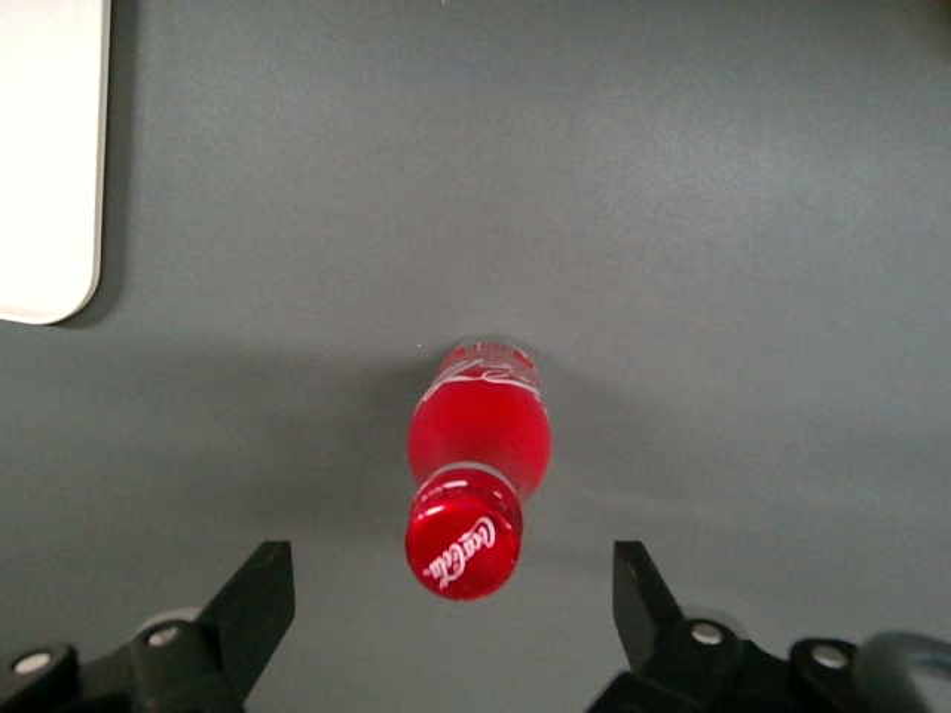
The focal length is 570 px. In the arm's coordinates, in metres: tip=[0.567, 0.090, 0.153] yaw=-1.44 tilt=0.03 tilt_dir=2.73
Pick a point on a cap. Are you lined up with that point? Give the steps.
Cap: at (464, 534)
Going straight down, the gripper lands at: (471, 408)
Gap right in the picture: about 0.008 m
Gap up in the picture: about 0.019 m (as if seen from straight overhead; perspective puts the point's pixel below the landing spot)
Picture right, in the arm's axes = (cos(yaw), sin(yaw)) = (cos(-1.44), sin(-1.44)) = (0.130, -0.991)
Picture up, in the arm's axes = (-sin(yaw), cos(yaw)) = (0.991, 0.130)
Move = gap right * picture right + gap up * picture up = 0.008 * (0.130, -0.991) + 0.019 * (0.991, 0.130) = (0.020, -0.005) m
Target = tip + move = (0.567, 0.090) + (0.020, -0.005) = (0.587, 0.085) m
Length of the move = sqrt(0.020^2 + (-0.005)^2) = 0.021 m
Lined up (within 0.02 m)? 0.021 >= 0.02, so no
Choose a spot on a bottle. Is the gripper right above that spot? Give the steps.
Bottle: at (480, 431)
Going straight down, the gripper lands at: (471, 408)
Gap right in the picture: about 0.010 m
Gap up in the picture: about 0.027 m (as if seen from straight overhead; perspective puts the point's pixel below the landing spot)
Picture right, in the arm's axes = (cos(yaw), sin(yaw)) = (cos(-1.44), sin(-1.44)) = (0.130, -0.991)
Picture up, in the arm's axes = (-sin(yaw), cos(yaw)) = (0.991, 0.130)
Move = gap right * picture right + gap up * picture up = 0.010 * (0.130, -0.991) + 0.027 * (0.991, 0.130) = (0.028, -0.006) m
Target = tip + move = (0.567, 0.090) + (0.028, -0.006) = (0.595, 0.084) m
Length of the move = sqrt(0.028^2 + (-0.006)^2) = 0.029 m
Lined up (within 0.02 m)? 0.029 >= 0.02, so no
